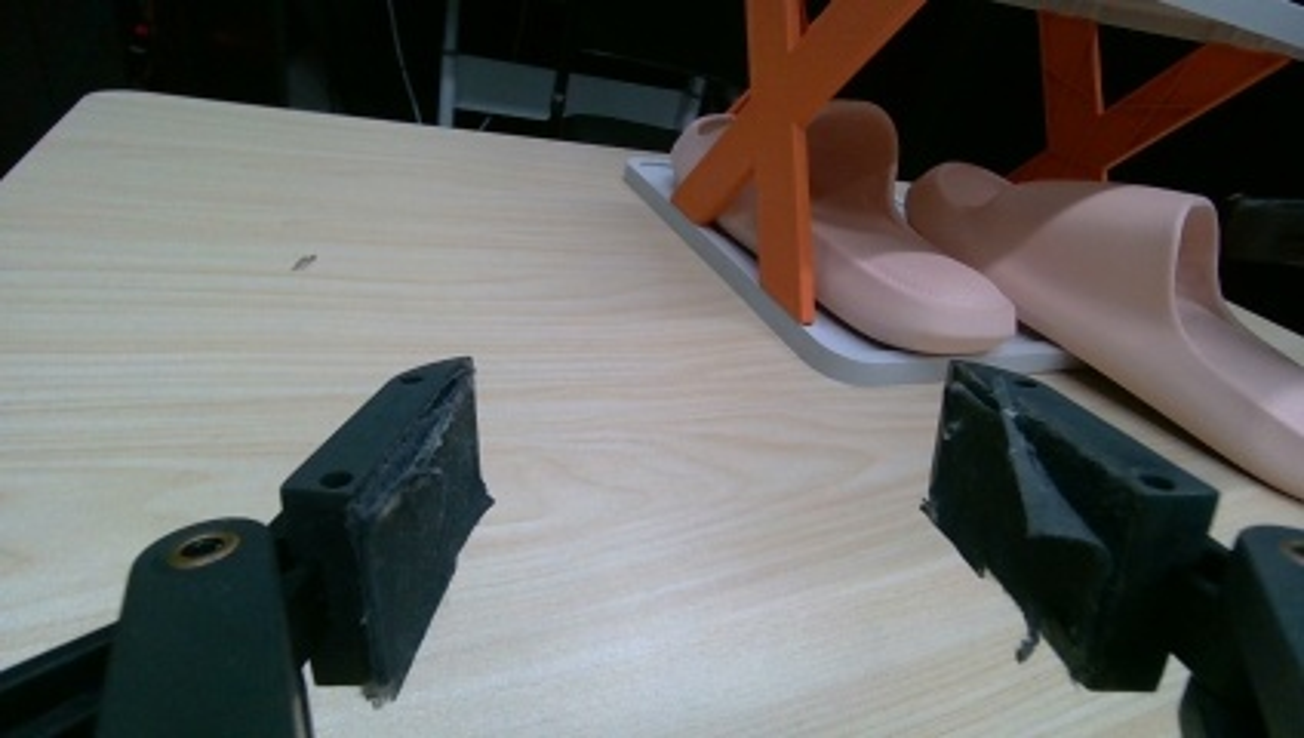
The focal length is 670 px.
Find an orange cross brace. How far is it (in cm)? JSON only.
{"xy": [1099, 136], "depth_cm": 39.7}
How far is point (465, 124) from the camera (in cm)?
196.5
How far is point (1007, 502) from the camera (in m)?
0.082
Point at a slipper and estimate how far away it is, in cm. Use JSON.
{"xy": [1099, 253], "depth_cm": 32.0}
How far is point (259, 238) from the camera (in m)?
0.283
